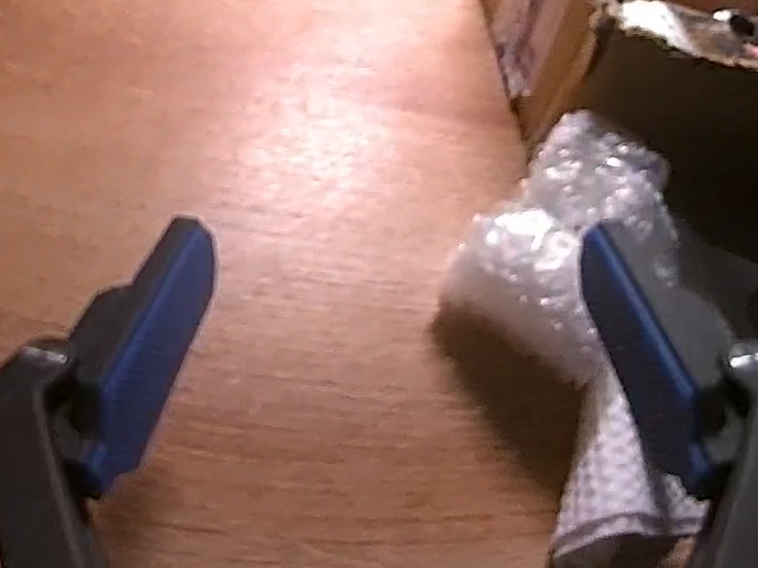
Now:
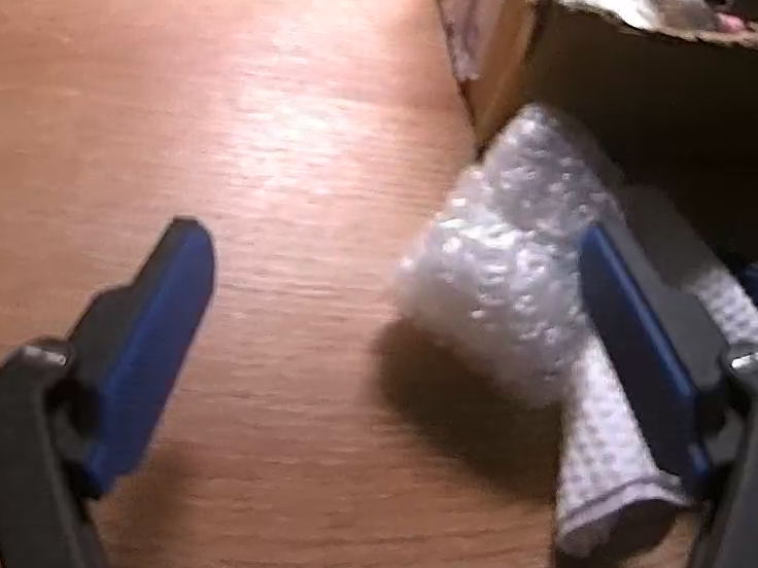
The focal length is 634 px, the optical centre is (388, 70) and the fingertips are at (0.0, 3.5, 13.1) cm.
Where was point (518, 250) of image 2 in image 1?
[565, 250]
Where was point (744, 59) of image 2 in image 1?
out of view
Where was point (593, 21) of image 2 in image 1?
[648, 45]
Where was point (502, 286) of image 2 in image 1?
[551, 284]
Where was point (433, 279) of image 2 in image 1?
[490, 279]
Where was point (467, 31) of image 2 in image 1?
[520, 51]
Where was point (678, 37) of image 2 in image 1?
[720, 62]
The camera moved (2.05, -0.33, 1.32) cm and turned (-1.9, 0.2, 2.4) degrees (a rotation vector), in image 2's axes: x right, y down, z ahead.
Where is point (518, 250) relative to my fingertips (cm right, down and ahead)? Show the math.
Same point in image 1: (565, 250)
Lens distortion: too large to triangulate
Depth by eye ≈ 14.4 cm
Right of the camera ≈ 3.1 cm
Down from the camera ≈ 4.3 cm
Offset = (right, down, depth) − fingertips = (3.1, 4.3, 14.4) − (0.0, 3.5, 13.1) = (3.1, 0.8, 1.3) cm
If I closed now, would that point be between the fingertips? maybe
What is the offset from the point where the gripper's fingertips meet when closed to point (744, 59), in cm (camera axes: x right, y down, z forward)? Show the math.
Same point in image 1: out of view, so can't triangulate
Depth by eye ≈ 17.4 cm
Right of the camera ≈ 11.0 cm
Down from the camera ≈ -0.4 cm
Offset = (right, down, depth) − fingertips = (11.0, -0.4, 17.4) − (0.0, 3.5, 13.1) = (11.0, -3.9, 4.3) cm
If I closed now, would that point be between the fingertips? no
